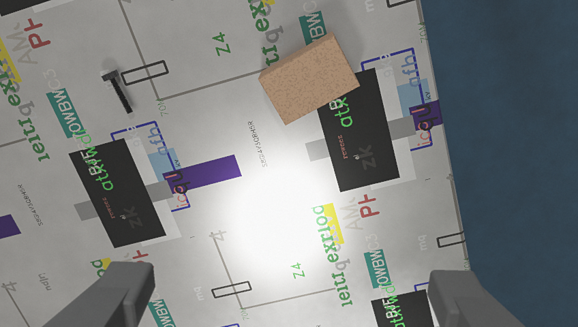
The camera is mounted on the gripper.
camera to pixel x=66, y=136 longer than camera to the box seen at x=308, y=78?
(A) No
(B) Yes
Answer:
(B)
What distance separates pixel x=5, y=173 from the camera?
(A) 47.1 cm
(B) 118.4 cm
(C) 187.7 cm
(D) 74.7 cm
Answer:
(A)
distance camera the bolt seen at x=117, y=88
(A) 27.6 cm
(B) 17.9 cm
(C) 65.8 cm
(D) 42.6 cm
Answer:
(D)
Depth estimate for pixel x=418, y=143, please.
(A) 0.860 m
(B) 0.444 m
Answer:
(B)
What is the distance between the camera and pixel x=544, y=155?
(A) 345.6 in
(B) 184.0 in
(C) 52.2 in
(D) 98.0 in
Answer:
(C)
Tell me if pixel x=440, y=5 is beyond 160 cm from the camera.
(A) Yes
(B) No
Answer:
(B)
